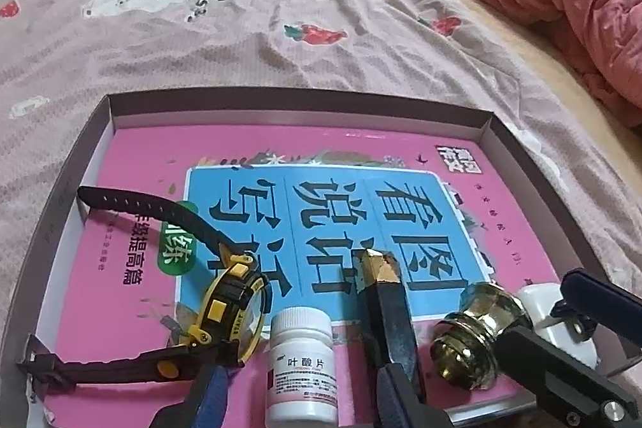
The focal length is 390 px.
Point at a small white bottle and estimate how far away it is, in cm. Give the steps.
Position in the image: (303, 375)
Edge pixels: (269, 372), (334, 372)
Span in the image = 334 - 269 = 65 px
Physical span ≈ 2.4 cm
Distance from the camera = focal length * physical span / span in the image = 390 * 2.4 / 65 = 14.4 cm
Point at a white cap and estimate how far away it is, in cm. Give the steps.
Position in the image: (292, 318)
Edge pixels: (271, 321), (330, 321)
Span in the image = 330 - 271 = 59 px
Physical span ≈ 2.3 cm
Distance from the camera = focal length * physical span / span in the image = 390 * 2.3 / 59 = 15.2 cm
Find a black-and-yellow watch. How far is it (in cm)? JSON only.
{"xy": [225, 335], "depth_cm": 12.9}
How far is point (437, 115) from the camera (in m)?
0.28
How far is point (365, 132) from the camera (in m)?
0.28
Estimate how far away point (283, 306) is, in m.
0.18
